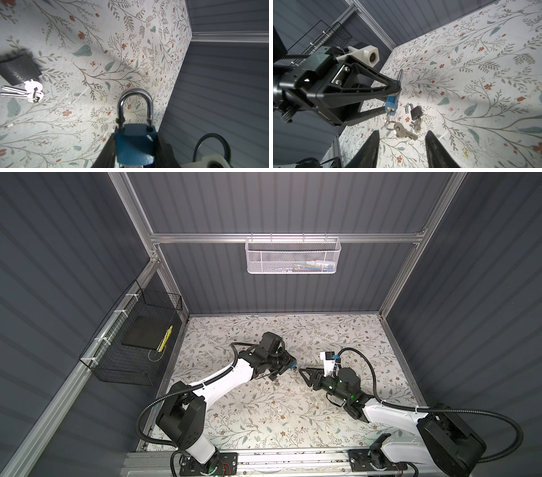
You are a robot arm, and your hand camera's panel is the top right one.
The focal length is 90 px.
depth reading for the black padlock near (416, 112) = 27.2 centimeters
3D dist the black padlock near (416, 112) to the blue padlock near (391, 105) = 17.4 centimeters
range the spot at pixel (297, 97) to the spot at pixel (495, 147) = 26.9 centimeters
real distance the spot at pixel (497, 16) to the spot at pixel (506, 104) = 26.1 centimeters
